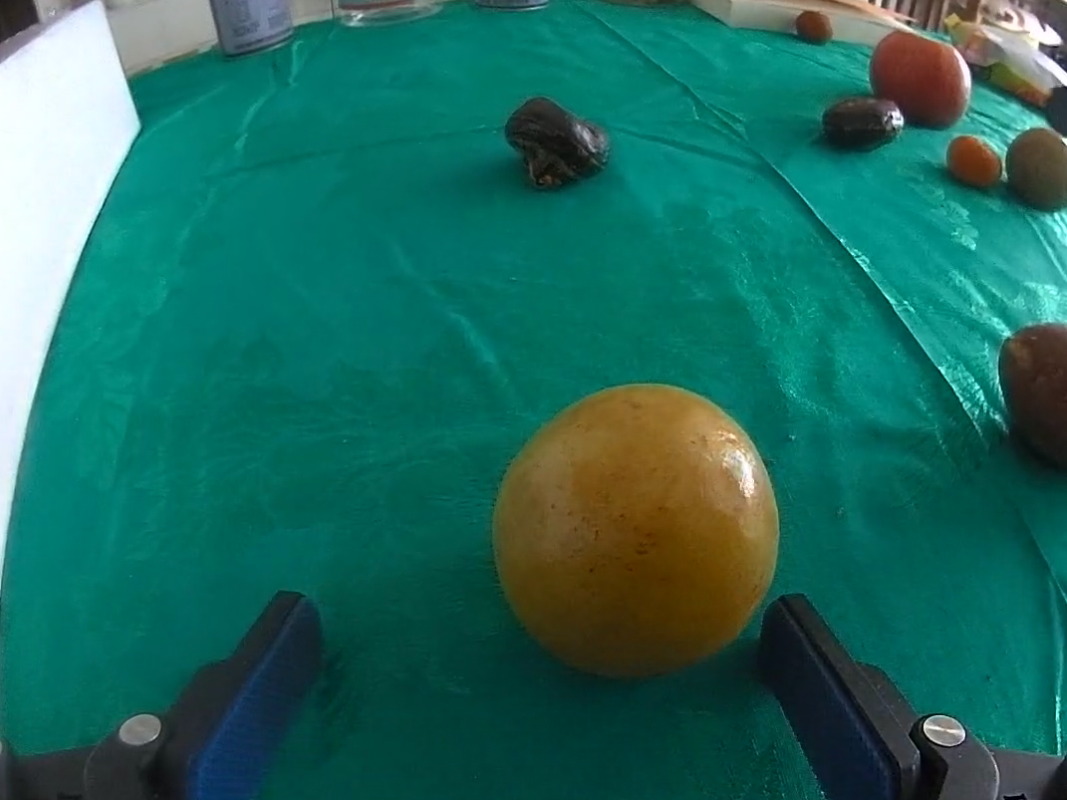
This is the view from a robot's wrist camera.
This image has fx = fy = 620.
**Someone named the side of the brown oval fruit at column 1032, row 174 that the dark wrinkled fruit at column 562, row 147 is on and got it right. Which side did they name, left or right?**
left

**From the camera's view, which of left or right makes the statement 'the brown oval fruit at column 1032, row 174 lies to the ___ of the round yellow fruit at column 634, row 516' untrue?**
left

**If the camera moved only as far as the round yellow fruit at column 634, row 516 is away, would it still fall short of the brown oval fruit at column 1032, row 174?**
yes

